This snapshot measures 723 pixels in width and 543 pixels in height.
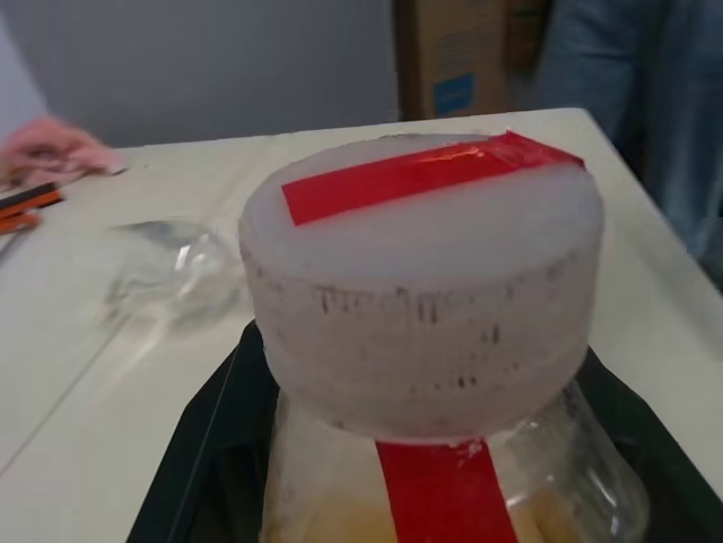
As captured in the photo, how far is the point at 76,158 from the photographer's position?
548 mm

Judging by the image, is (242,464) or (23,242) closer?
(242,464)

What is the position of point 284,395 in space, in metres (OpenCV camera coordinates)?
(-0.012, 0.019, 0.068)

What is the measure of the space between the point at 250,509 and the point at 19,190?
638mm

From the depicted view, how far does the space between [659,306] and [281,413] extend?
267 mm

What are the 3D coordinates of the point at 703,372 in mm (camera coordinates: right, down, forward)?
(172, 49, 218)

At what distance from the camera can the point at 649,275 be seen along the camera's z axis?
0.913 ft

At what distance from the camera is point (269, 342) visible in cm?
6.2

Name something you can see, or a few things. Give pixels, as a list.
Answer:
- wine glass [171, 266]

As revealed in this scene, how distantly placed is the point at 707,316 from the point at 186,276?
30.4 cm

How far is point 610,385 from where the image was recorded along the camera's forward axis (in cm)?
7.0

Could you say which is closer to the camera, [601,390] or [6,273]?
[601,390]

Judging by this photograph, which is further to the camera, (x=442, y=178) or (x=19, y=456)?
(x=19, y=456)

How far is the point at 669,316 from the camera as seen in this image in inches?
9.85

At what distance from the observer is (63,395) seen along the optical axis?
0.263 metres

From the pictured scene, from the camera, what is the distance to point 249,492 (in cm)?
6.3

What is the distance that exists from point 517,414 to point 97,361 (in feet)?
0.960

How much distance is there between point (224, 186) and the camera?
1.551 ft
